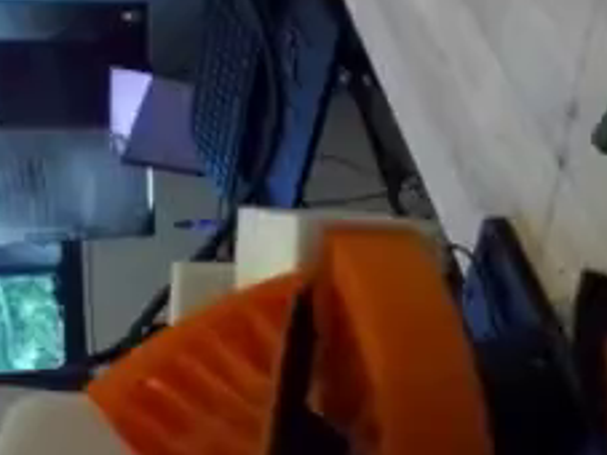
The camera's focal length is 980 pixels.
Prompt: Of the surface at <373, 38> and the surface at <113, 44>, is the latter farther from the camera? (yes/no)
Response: Yes

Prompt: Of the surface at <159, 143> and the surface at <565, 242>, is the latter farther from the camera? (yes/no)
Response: No

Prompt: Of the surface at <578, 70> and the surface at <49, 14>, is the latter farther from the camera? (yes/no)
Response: Yes

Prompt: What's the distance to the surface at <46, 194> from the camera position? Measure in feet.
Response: 7.1

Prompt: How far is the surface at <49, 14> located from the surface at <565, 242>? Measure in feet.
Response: 5.3

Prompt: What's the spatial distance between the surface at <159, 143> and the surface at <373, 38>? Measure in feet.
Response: 4.1

